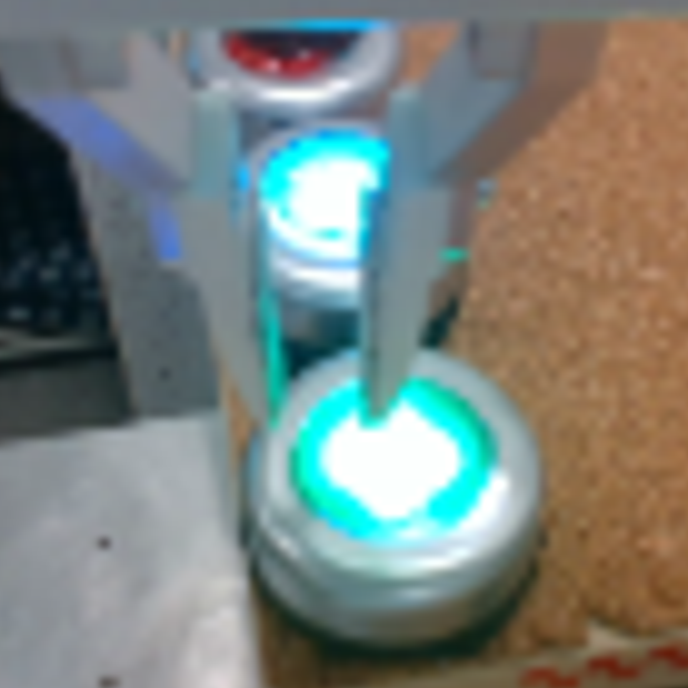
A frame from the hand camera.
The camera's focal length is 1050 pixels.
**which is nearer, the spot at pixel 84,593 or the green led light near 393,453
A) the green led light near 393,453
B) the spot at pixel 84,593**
A)

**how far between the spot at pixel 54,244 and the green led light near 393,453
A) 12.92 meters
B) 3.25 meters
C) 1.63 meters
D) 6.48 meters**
C)

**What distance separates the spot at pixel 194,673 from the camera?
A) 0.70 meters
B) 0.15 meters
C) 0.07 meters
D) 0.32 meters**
A)

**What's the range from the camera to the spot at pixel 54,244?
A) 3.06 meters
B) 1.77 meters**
B)

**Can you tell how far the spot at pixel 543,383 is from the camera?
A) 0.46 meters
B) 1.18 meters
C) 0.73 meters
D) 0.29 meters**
D)

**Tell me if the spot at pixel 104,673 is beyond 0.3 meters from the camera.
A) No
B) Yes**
B)

